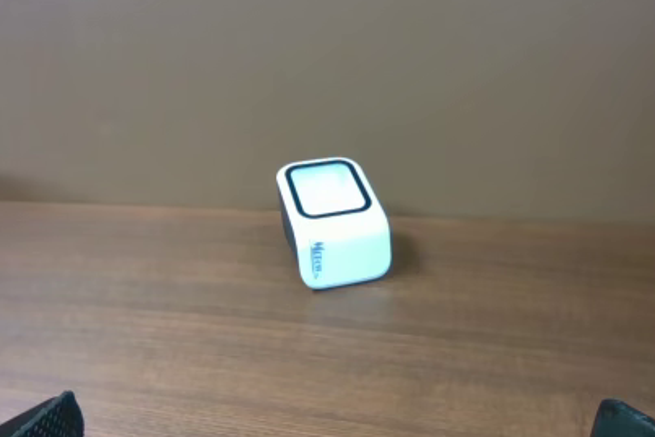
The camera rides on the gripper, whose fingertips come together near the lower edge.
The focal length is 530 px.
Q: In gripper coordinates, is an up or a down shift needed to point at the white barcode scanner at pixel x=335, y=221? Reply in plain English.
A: Move down.
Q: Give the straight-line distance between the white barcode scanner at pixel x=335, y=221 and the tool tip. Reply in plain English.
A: 39.1 cm from the fingertips.
